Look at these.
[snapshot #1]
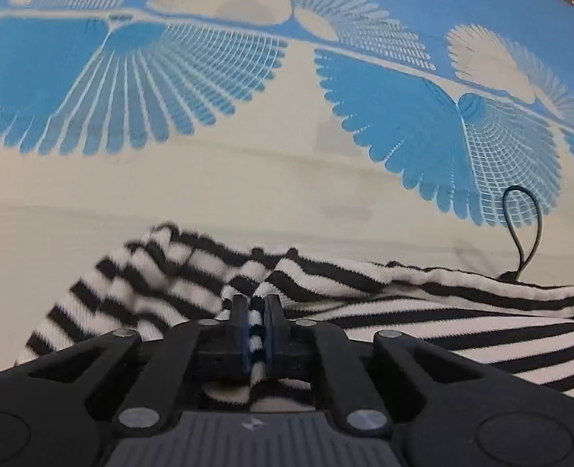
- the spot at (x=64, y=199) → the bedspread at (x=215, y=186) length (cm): 7
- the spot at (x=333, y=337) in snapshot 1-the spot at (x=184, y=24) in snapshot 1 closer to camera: spot at (x=333, y=337) in snapshot 1
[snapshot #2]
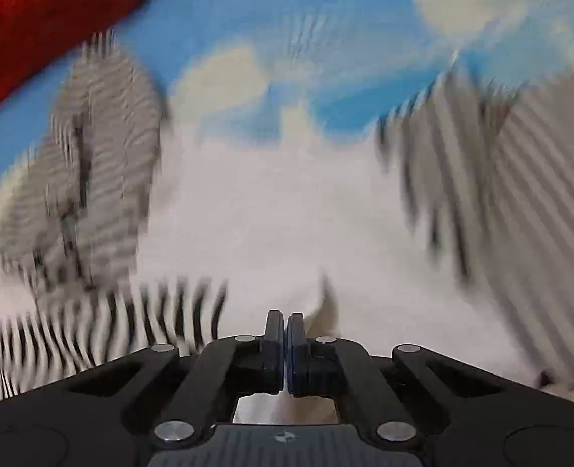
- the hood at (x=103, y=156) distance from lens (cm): 33
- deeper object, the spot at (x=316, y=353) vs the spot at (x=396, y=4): spot at (x=396, y=4)
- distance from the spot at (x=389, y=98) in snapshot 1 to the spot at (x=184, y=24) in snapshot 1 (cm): 15
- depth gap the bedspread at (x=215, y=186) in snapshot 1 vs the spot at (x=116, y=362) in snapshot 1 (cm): 10
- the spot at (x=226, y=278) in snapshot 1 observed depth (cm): 15
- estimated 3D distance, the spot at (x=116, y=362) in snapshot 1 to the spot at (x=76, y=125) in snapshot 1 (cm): 15
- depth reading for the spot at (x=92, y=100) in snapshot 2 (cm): 38
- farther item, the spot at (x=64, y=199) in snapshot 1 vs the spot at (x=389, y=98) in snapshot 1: spot at (x=389, y=98) in snapshot 1
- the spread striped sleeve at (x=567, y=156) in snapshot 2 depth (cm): 20
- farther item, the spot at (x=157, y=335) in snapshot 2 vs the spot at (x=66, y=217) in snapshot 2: spot at (x=66, y=217) in snapshot 2
